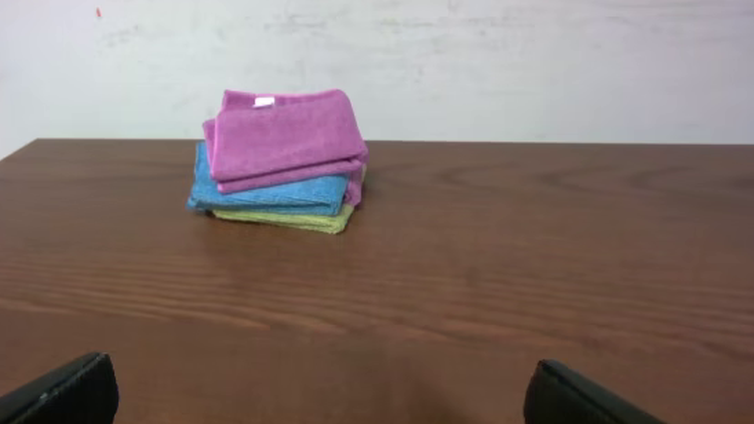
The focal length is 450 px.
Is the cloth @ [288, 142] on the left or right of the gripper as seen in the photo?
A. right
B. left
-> B
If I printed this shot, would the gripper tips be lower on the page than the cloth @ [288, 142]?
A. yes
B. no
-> A
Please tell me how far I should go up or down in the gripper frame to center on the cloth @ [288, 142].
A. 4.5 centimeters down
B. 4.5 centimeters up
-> A
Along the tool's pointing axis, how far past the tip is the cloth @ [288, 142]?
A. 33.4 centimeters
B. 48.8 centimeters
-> A
